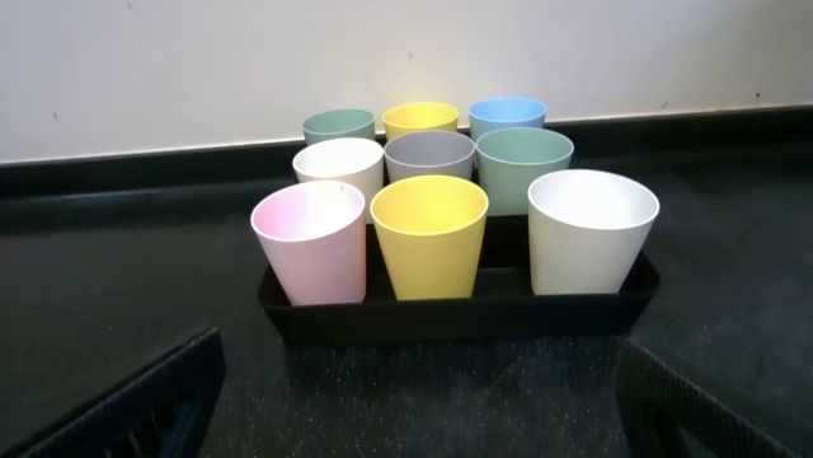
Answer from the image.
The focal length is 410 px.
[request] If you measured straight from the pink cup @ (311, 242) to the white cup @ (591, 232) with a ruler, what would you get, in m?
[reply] 0.177 m
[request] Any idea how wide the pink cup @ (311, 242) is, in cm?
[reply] 7.2 cm
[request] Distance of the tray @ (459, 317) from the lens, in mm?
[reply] 287 mm
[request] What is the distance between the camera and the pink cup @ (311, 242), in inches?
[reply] 10.3 in
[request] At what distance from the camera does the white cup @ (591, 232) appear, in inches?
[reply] 10.2 in
